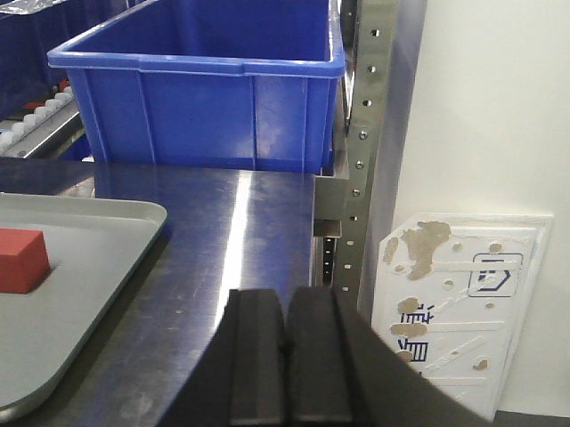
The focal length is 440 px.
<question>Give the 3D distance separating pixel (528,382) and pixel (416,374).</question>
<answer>108.5cm</answer>
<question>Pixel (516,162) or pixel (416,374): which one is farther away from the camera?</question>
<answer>pixel (516,162)</answer>
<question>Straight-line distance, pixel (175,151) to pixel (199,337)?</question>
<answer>32.3cm</answer>
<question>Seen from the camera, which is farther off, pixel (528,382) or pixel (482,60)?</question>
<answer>pixel (528,382)</answer>
